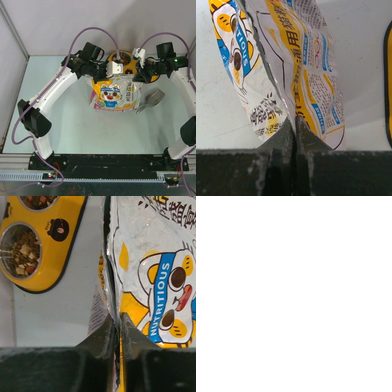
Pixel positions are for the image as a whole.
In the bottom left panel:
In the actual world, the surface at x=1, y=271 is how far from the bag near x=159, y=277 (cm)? 50.1cm
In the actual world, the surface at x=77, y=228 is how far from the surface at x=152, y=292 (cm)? 32.4cm
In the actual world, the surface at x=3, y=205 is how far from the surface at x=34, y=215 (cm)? 17.5cm
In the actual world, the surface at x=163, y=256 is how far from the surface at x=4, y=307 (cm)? 51.4cm
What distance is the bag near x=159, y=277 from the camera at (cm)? 16.8cm
